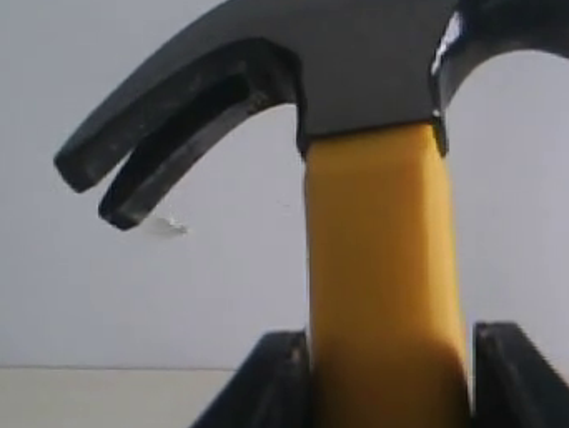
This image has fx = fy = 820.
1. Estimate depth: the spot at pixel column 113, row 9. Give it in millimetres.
481
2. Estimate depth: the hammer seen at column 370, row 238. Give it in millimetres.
106
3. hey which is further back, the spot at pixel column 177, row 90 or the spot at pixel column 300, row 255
spot at pixel column 300, row 255
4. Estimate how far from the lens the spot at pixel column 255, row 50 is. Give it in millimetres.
128
